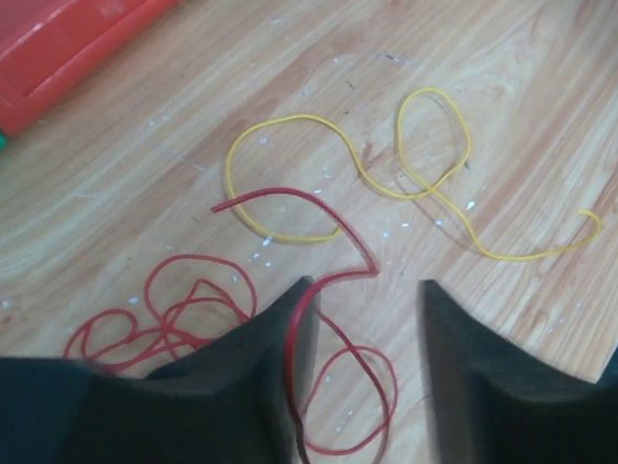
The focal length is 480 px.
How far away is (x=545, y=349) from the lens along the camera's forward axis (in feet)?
0.918

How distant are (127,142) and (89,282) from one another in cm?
7.0

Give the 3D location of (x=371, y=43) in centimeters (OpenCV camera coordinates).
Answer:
(3.9, -11.7, 29.3)

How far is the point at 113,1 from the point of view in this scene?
22.3cm

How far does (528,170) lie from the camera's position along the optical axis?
0.989 feet

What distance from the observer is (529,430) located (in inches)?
1.79

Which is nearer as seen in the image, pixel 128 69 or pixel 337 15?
pixel 128 69

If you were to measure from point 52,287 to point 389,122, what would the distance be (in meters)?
0.195

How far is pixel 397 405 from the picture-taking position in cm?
25.5

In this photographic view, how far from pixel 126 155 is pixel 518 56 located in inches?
10.22

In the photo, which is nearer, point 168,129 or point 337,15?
point 168,129

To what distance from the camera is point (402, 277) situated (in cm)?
26.9

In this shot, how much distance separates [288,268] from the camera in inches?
10.11

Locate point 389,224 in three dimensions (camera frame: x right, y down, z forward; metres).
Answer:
(0.047, -0.005, 0.273)

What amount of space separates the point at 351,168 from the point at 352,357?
0.344 feet

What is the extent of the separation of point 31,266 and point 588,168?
33.5cm

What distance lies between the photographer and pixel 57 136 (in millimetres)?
245

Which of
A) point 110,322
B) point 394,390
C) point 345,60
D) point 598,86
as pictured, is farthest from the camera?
point 598,86

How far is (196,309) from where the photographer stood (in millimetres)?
244

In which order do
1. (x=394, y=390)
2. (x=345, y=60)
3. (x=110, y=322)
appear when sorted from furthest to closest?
(x=345, y=60)
(x=394, y=390)
(x=110, y=322)

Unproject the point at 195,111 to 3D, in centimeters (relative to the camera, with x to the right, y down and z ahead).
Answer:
(-5.9, -6.4, 26.2)

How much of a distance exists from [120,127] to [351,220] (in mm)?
128

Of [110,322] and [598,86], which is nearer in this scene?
[110,322]
